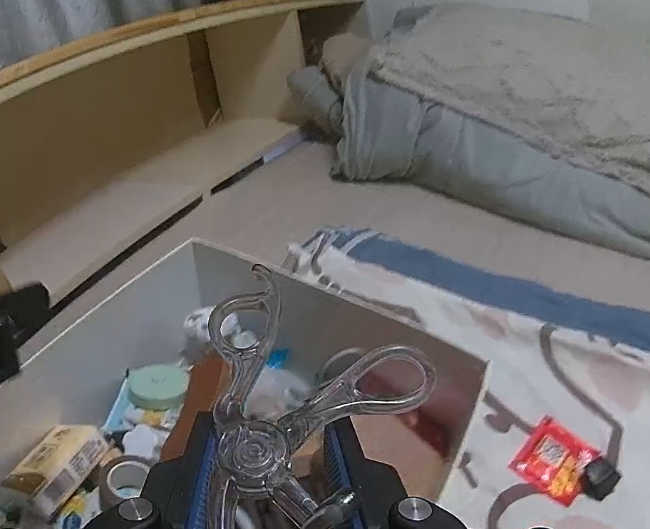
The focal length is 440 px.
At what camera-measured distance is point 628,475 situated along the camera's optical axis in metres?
0.268

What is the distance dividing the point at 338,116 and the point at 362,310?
55.1 cm

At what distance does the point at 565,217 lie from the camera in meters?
0.575

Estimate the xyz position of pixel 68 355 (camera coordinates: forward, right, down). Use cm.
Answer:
(26.8, -18.1, 6.2)

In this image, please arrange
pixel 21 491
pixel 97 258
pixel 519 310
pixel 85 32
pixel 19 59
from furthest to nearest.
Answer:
pixel 85 32
pixel 19 59
pixel 97 258
pixel 519 310
pixel 21 491

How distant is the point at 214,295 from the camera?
0.377 meters

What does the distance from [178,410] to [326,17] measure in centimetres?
108.7

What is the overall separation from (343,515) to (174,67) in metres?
0.958

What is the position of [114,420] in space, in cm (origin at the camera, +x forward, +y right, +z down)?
(28.9, -15.8, 11.6)

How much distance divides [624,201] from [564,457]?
1.404 ft

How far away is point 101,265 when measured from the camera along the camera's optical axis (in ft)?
1.740

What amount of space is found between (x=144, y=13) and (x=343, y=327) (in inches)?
34.09

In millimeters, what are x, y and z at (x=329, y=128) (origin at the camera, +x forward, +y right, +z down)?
(812, 13, -258)

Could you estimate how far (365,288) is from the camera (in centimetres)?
45.1

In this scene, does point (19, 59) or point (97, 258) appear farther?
point (19, 59)

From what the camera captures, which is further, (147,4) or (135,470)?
(147,4)

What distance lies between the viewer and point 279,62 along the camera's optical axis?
84.0cm

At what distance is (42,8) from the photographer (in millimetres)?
576

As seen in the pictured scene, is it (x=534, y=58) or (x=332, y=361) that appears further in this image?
(x=534, y=58)

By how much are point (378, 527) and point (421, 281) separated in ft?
1.308

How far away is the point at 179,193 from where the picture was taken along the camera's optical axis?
2.172ft

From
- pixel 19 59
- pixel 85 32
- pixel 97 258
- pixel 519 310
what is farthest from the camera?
pixel 85 32

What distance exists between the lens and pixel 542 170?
0.589 m
